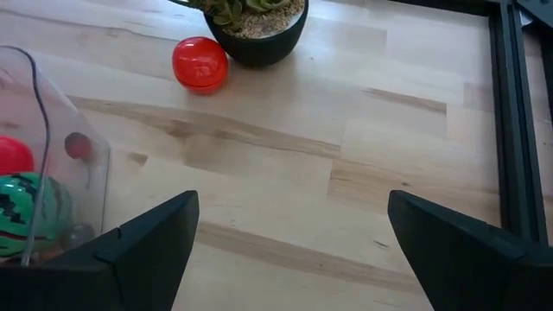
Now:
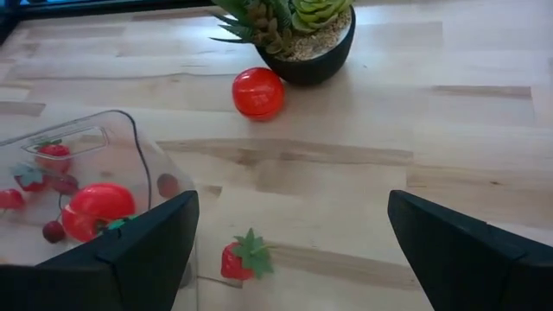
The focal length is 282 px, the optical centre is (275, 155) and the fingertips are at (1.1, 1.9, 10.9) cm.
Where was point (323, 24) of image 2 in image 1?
[275, 6]
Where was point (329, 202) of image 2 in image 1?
[256, 184]
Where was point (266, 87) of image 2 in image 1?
[210, 59]
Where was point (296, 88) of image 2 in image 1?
[241, 67]
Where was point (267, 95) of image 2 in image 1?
[210, 68]
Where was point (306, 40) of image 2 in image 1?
[256, 18]
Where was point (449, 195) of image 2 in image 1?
[367, 191]
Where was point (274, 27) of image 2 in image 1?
out of view
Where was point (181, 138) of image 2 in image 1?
[108, 98]
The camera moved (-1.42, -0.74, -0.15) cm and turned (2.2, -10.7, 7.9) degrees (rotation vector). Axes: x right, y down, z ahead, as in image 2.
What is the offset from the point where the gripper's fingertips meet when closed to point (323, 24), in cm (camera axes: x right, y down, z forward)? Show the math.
Match in image 1: (275, 6)
Lens distortion: small
With the camera's turn undone = (275, 6) rotated by (-2.2, 10.7, -7.9) degrees = (308, 16)
Disparity in x = 308 − 323 = -15 px
Pixels from centre = 308 − 275 = 33 px
Depth = (focal length × move right − pixels from centre × move ahead) ÷ disparity = (282 × (-1.42) − 33 × (-0.15)) ÷ (-15) = (-400.44 − (-4.95)) ÷ (-15) = -395.49 ÷ (-15) = 26.4 cm
Right of the camera = (x − centre x) × depth ÷ focal length = (323 − 275) × 26.4 ÷ 282 = 4.5 cm
Down from the camera = (y − centre y) × depth ÷ focal length = (24 − 155) × 26.4 ÷ 282 = -12.3 cm
From the fingertips = (right, down, depth) − fingertips = (4.5, -12.3, 26.4) − (1.1, 1.9, 10.9) = (3.4, -14.2, 15.5) cm
Would closing now pinch that exact spot? no
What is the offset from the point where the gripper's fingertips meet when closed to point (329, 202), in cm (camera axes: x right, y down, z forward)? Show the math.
Match in image 1: (256, 184)
Lens distortion: small
With the camera's turn undone = (256, 184) rotated by (-2.2, 10.7, -7.9) degrees = (314, 194)
Disparity in x = 314 − 329 = -15 px
Pixels from centre = 314 − 275 = 39 px
Depth = (focal length × move right − pixels from centre × move ahead) ÷ disparity = (282 × (-1.42) − 39 × (-0.15)) ÷ (-15) = (-400.44 − (-5.85)) ÷ (-15) = -394.59 ÷ (-15) = 26.3 cm
Right of the camera = (x − centre x) × depth ÷ focal length = (329 − 275) × 26.3 ÷ 282 = 5.0 cm
Down from the camera = (y − centre y) × depth ÷ focal length = (202 − 155) × 26.3 ÷ 282 = 4.4 cm
From the fingertips = (right, down, depth) − fingertips = (5.0, 4.4, 26.3) − (1.1, 1.9, 10.9) = (3.9, 2.5, 15.4) cm
Would closing now pinch that exact spot? no
